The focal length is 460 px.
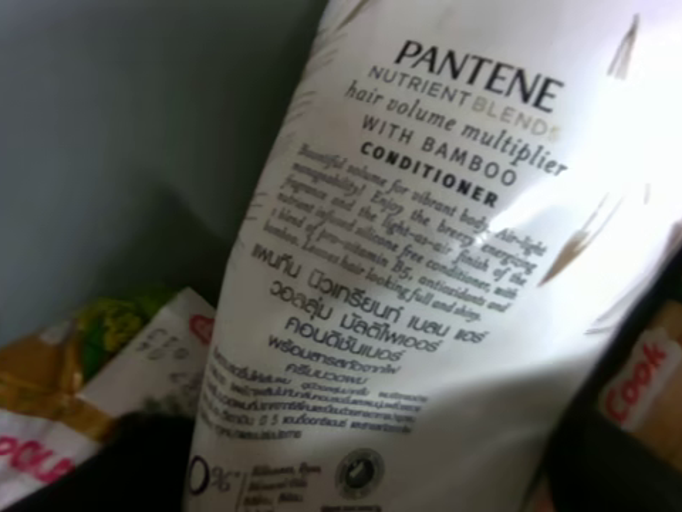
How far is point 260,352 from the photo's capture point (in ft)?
0.214

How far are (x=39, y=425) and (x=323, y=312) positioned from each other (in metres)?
0.060

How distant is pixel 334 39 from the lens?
70 millimetres

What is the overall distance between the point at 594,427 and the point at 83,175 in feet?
0.369

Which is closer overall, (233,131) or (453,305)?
(453,305)

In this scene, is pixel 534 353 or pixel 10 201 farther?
pixel 10 201

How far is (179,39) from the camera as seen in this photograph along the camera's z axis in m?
0.095

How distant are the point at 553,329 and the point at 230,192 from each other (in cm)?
6.8

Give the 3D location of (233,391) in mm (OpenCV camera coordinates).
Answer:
(-15, 19, 67)

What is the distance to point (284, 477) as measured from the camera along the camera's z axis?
6.9 centimetres

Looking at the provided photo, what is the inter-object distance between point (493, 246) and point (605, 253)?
1.7 cm

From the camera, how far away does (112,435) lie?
82 millimetres

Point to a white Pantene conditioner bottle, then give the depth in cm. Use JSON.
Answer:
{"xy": [456, 243], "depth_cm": 6.0}

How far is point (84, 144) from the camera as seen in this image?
101 millimetres

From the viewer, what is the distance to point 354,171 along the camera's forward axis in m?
0.063

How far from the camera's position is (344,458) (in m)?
0.069

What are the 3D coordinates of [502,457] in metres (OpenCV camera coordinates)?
(0.027, 0.034, 0.075)
